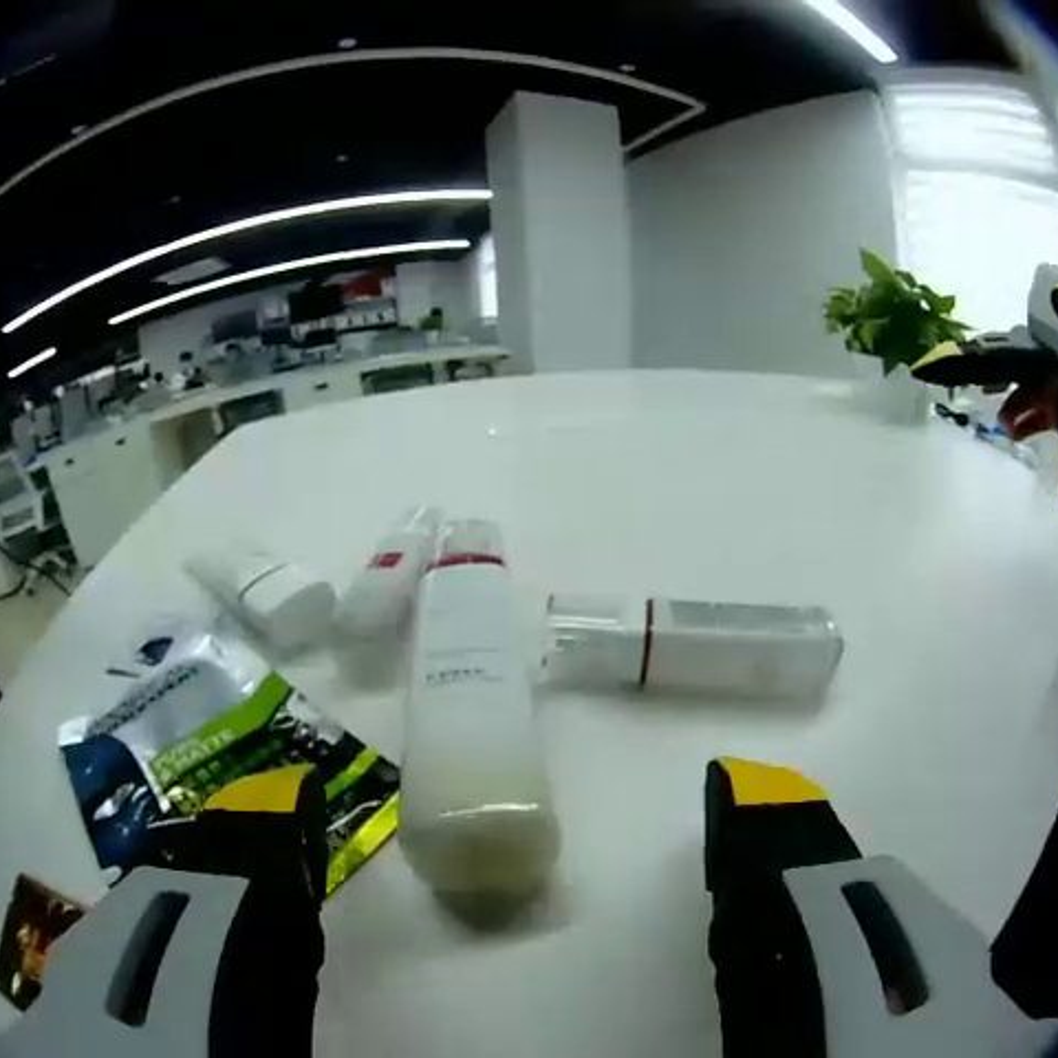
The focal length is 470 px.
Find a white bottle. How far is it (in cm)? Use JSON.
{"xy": [477, 805], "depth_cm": 9.4}
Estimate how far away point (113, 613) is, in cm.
24.5
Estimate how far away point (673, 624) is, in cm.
16.8
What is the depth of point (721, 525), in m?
0.30
